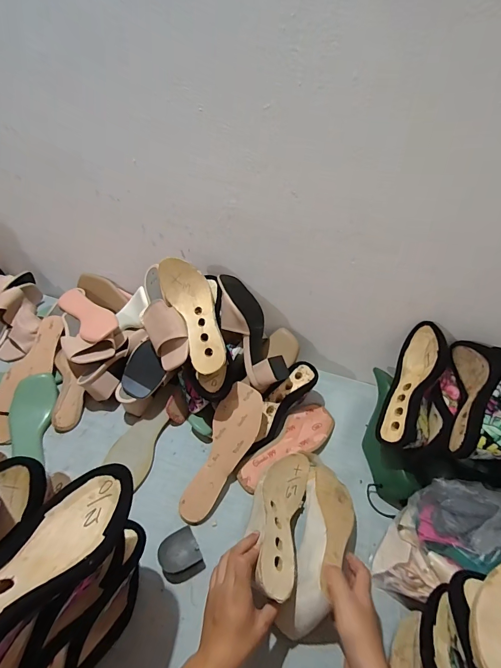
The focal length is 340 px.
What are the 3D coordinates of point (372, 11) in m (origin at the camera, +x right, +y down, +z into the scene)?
(0.148, -0.389, 0.411)

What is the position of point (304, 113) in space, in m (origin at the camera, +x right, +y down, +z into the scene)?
(0.078, -0.319, 0.493)

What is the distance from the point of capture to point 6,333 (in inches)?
31.66

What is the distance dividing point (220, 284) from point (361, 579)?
0.512m

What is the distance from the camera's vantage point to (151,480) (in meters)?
0.597

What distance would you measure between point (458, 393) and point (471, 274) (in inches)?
8.34

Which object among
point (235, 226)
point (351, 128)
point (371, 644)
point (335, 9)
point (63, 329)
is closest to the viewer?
point (371, 644)

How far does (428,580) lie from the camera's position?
0.455m

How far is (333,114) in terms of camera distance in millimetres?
487

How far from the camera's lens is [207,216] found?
0.650 meters

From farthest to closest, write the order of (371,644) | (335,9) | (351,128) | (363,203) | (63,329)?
(63,329), (363,203), (351,128), (335,9), (371,644)

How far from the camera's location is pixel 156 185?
654mm

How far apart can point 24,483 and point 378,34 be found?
2.216ft

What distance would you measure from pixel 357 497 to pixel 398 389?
0.660ft

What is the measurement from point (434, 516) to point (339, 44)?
2.120 ft

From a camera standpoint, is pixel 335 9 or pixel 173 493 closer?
pixel 335 9

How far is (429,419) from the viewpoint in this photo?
0.601m

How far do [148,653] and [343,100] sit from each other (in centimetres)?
78.6

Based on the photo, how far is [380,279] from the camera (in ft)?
2.058

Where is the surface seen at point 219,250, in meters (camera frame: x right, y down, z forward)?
(-0.063, -0.168, 0.683)

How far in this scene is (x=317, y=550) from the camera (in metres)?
0.473

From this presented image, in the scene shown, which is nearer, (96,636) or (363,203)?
(96,636)

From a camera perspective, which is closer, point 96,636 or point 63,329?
point 96,636
